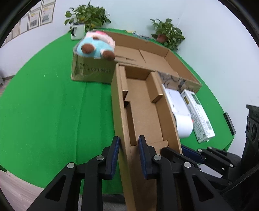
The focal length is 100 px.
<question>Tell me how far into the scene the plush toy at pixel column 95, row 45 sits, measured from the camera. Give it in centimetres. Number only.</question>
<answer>20.0</answer>
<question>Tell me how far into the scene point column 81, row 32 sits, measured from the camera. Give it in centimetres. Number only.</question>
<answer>48.5</answer>
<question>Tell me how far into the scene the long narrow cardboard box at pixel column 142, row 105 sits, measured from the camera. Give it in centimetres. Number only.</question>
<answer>18.3</answer>
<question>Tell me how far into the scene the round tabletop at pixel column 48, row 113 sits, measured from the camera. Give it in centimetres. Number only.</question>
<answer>16.8</answer>
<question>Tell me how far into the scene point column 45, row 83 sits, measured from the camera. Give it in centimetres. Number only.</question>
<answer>20.6</answer>
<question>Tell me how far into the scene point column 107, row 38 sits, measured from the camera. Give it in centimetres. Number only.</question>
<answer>25.3</answer>
